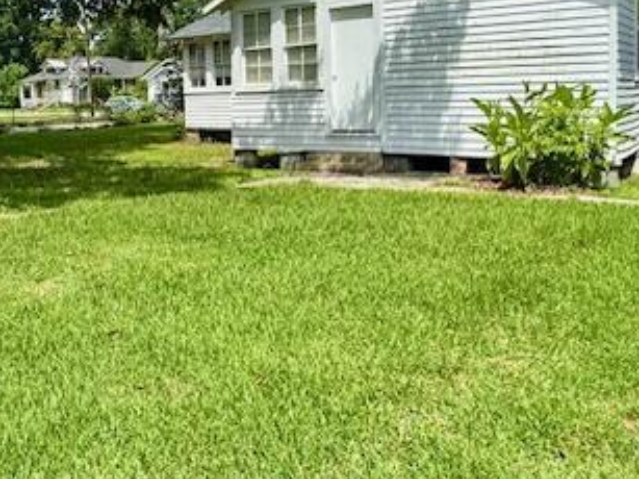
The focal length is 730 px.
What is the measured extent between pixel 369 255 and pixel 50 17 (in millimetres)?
14800

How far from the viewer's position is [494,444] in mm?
3243

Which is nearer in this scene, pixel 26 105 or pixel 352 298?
pixel 352 298

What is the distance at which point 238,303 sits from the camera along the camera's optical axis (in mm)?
5006

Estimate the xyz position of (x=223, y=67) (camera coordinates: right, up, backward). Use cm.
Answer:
(-277, 497, -2055)

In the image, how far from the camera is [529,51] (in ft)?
34.5

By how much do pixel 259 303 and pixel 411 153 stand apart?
711 cm

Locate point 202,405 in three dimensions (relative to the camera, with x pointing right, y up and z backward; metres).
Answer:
(-0.56, -0.76, -3.49)

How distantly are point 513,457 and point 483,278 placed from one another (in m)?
2.56

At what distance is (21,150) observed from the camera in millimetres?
18354

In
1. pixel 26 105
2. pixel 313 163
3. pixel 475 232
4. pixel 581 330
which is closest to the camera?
pixel 581 330

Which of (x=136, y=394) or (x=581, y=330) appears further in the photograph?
(x=581, y=330)

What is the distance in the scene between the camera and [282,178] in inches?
461

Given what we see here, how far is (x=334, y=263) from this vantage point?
603 cm

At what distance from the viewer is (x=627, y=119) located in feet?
35.1

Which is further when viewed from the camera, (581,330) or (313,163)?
(313,163)

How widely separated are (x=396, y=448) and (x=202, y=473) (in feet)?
2.61

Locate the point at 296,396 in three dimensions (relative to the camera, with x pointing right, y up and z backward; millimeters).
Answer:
(-127, -724, -3598)

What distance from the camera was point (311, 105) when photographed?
12.4 m

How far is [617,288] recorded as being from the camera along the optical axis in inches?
213

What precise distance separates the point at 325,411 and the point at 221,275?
7.86 ft

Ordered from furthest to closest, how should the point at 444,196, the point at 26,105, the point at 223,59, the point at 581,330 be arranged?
the point at 26,105, the point at 223,59, the point at 444,196, the point at 581,330

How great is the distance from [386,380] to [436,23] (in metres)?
8.33
